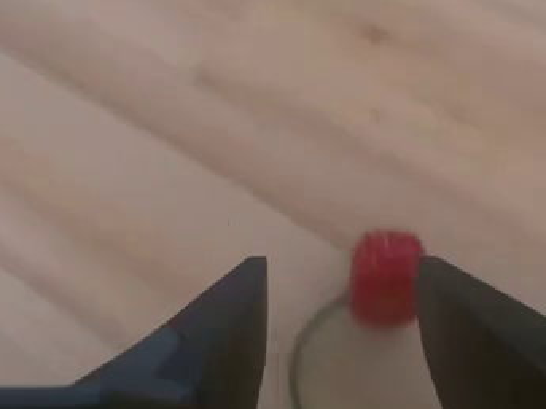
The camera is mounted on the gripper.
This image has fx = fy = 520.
Estimate depth: the spot at pixel <230, 144>.
Roughly 16.0 centimeters.
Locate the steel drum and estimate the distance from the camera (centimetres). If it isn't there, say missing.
missing
What is the depth value of the spot at pixel <118, 260>?
About 15.2 centimeters from the camera.
So how far away from us is the green stem in this picture? If it isn't there, say missing.
The green stem sits about 13.6 centimeters away.
